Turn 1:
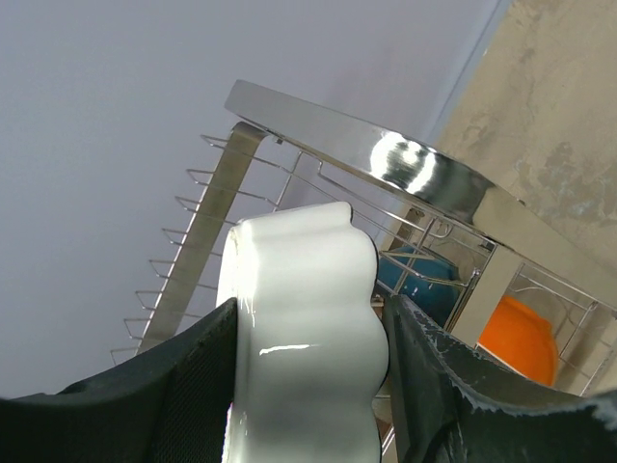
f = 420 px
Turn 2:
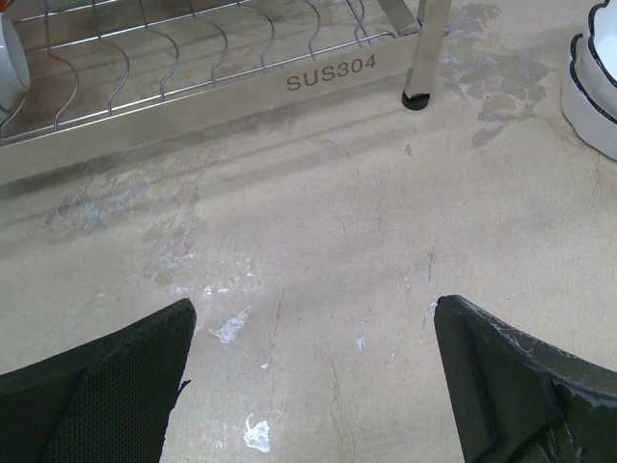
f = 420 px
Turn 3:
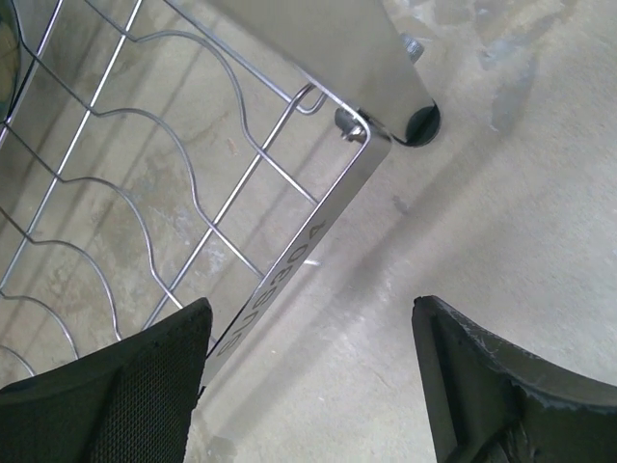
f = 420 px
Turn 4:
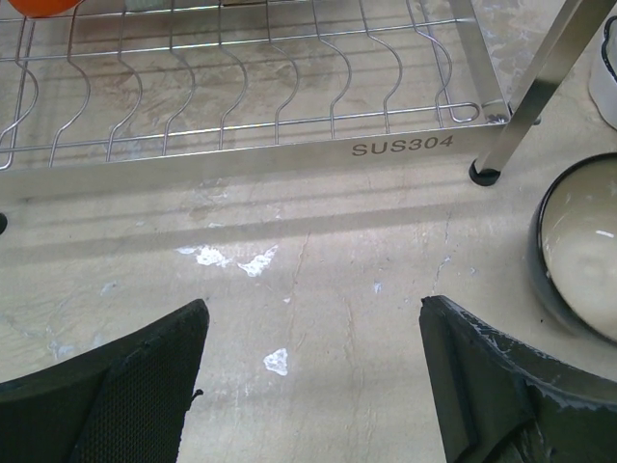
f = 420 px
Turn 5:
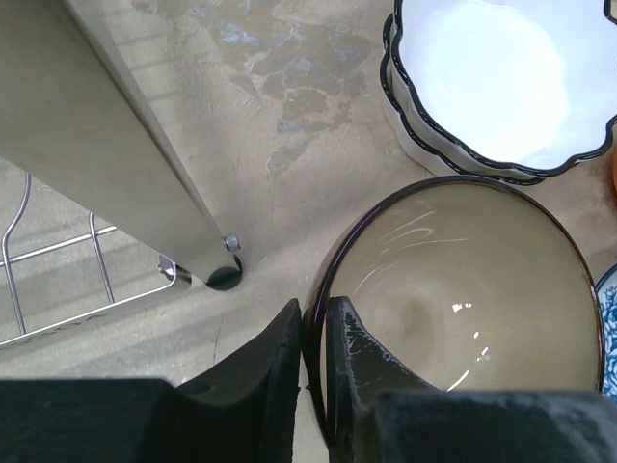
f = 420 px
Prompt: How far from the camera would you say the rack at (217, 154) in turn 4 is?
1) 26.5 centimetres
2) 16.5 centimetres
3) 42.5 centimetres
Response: 1) 26.5 centimetres

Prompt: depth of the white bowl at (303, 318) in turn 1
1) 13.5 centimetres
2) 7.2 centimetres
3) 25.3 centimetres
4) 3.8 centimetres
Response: 1) 13.5 centimetres

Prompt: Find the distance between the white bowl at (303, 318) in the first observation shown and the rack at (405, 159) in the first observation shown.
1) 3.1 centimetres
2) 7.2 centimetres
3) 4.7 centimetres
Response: 2) 7.2 centimetres

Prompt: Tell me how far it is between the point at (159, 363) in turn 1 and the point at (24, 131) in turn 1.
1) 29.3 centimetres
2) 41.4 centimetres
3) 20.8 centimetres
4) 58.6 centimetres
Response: 2) 41.4 centimetres

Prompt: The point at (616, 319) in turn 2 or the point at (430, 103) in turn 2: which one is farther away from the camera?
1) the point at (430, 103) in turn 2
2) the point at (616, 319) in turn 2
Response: 1) the point at (430, 103) in turn 2

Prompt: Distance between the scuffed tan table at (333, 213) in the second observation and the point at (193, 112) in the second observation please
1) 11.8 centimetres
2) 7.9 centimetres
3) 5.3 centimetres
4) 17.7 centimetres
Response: 1) 11.8 centimetres

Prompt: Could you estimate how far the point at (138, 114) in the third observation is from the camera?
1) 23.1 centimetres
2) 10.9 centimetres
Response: 1) 23.1 centimetres

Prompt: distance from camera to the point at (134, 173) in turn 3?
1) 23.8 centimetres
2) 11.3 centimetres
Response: 1) 23.8 centimetres

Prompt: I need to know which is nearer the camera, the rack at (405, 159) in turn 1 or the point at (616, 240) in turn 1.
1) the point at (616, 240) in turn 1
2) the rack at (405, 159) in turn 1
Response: 2) the rack at (405, 159) in turn 1

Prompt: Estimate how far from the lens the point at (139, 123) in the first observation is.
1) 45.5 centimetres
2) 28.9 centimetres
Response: 1) 45.5 centimetres

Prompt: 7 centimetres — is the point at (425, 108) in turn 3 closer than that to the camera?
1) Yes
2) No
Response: 2) No

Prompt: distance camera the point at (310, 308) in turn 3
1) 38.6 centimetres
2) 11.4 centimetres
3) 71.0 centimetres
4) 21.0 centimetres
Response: 4) 21.0 centimetres

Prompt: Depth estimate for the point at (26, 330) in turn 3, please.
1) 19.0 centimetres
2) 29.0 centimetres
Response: 2) 29.0 centimetres

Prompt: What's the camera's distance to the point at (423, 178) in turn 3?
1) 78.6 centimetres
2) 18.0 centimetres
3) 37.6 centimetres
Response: 2) 18.0 centimetres

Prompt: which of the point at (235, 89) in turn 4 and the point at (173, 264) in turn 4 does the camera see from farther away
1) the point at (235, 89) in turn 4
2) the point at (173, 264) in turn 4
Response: 1) the point at (235, 89) in turn 4

